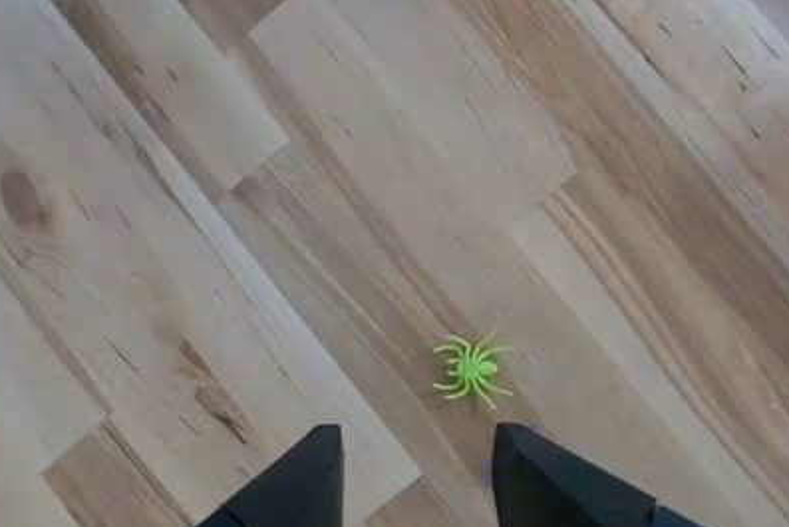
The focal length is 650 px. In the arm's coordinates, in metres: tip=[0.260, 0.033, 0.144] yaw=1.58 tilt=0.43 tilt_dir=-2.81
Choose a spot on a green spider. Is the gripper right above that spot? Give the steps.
Green spider: at (470, 366)
Spot straight below the gripper: (447, 404)
Offset right in the image ~ 0.010 m
Offset up in the image ~ 0.015 m
Image right, in the arm's axes = (cos(yaw), sin(yaw)) = (cos(1.58), sin(1.58)) = (-0.009, 1.000)
Image up, in the arm's axes = (-sin(yaw), cos(yaw)) = (-1.000, -0.009)
Move = offset right * image right + offset up * image up = 0.010 * (-0.009, 1.000) + 0.015 * (-1.000, -0.009) = (-0.015, 0.010) m
Goal = tip + move = (0.260, 0.033) + (-0.015, 0.010) = (0.245, 0.043) m
Distance to move = sqrt((-0.015)**2 + 0.010**2) = 0.018 m
Lined up (within 0.02 m)? 0.018 < 0.02, so yes
